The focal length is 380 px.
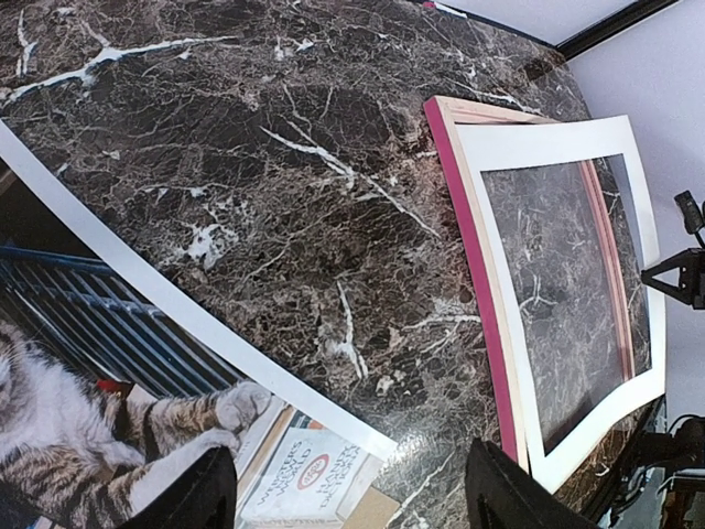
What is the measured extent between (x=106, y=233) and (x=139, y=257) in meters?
0.026

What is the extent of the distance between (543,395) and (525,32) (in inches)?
23.09

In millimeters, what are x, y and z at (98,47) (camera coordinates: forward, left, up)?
(203, 178, 158)

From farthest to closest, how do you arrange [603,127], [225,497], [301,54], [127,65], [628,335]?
[628,335], [603,127], [301,54], [127,65], [225,497]

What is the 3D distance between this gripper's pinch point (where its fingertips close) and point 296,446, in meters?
0.147

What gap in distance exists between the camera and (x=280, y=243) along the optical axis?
24.8 cm

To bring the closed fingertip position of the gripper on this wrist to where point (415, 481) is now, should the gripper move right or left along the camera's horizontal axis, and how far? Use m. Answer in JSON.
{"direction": "right", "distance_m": 0.056}

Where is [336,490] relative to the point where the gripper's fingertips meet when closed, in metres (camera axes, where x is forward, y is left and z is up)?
(0.135, 0.007, -0.100)

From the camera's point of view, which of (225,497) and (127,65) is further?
(127,65)

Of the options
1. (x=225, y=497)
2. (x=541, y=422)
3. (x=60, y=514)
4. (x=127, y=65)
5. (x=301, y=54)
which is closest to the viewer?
(x=225, y=497)

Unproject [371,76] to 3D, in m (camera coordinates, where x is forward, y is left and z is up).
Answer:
(0.314, -0.026, 0.172)

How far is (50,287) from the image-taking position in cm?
17.1

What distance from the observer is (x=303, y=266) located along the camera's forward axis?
254 millimetres

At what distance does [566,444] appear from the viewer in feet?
1.177

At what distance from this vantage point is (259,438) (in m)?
0.213

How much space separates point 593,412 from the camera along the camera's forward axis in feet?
1.300

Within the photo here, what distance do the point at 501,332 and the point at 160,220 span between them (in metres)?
0.282

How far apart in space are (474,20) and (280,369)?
1.668 feet

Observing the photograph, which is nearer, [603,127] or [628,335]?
[603,127]

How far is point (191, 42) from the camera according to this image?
23.8cm

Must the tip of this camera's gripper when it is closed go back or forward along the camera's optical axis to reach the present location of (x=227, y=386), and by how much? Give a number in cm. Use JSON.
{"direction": "forward", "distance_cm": 11.8}

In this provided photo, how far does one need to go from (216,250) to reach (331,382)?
11.6cm

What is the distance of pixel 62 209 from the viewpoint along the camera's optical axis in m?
0.180

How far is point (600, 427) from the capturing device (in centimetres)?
39.0

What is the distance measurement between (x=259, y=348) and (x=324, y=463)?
8.8 centimetres

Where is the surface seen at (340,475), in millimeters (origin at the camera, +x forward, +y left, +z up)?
(231, 1, -142)

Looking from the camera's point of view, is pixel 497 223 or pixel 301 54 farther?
pixel 497 223
